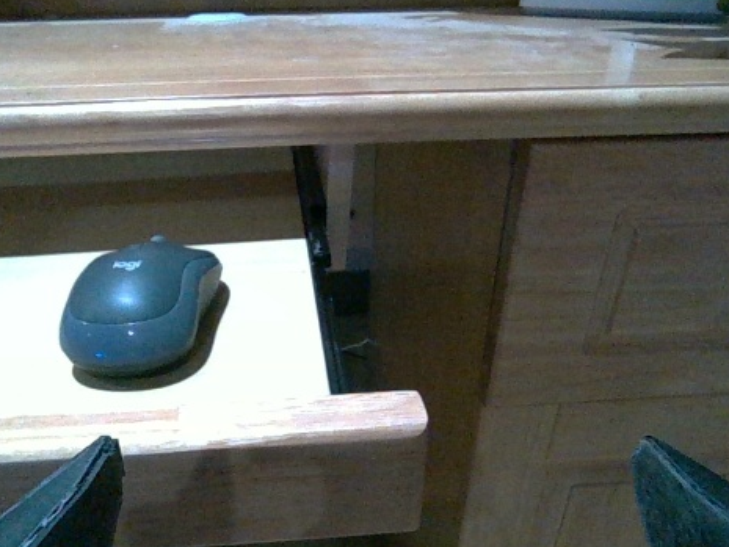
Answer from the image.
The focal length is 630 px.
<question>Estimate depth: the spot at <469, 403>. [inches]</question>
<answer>Depth: 19.4 inches.</answer>
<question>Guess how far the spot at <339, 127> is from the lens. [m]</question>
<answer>Roughly 0.335 meters from the viewpoint.</answer>
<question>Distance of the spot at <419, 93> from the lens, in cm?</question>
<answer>34.0 centimeters or so.</answer>
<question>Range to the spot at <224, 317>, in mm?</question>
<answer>Somewhere near 275 millimeters.</answer>
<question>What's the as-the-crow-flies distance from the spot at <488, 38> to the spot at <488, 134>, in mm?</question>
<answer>About 239 millimeters, straight-line.</answer>
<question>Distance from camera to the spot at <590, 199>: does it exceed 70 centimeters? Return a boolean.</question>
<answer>False</answer>
